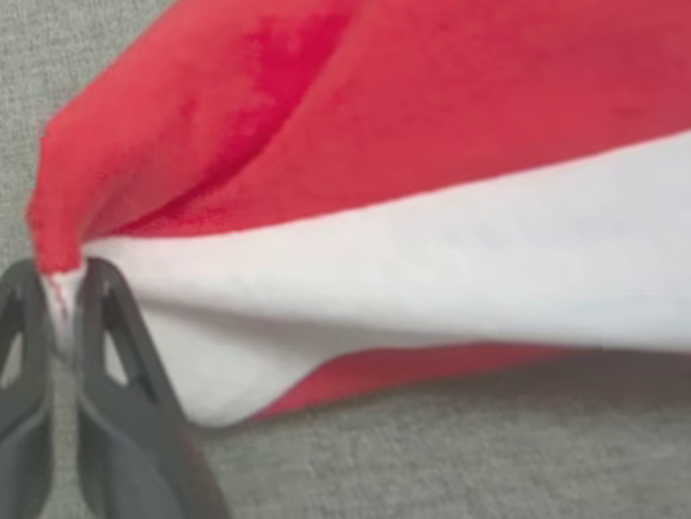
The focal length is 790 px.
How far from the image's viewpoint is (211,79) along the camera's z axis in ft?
0.448

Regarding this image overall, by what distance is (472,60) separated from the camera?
0.138 metres

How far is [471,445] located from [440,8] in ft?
0.230

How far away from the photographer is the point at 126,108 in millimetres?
121

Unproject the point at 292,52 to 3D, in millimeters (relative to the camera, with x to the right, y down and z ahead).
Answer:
(-9, -37, 143)

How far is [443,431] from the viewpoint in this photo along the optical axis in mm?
139

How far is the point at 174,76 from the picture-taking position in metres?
0.131

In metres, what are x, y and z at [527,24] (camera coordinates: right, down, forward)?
(0.028, -0.037, 0.139)

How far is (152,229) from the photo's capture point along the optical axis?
12.6 cm

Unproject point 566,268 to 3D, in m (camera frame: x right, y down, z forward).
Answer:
(0.031, 0.001, 0.134)

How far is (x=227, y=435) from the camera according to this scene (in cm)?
13.2

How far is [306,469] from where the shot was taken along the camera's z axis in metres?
0.132

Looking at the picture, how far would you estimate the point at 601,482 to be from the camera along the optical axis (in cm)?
13.9
